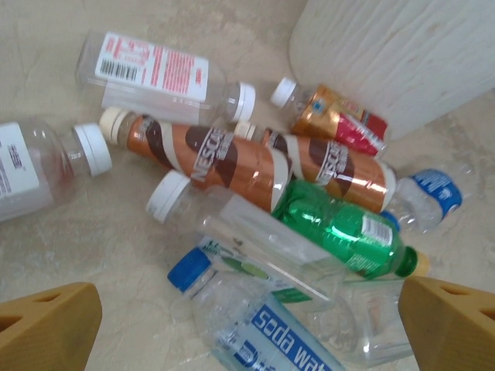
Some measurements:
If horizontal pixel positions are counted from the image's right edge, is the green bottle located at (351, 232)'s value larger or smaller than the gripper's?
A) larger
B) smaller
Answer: B)
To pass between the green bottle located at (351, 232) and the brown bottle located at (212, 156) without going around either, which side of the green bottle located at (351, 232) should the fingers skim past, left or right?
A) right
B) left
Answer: B)
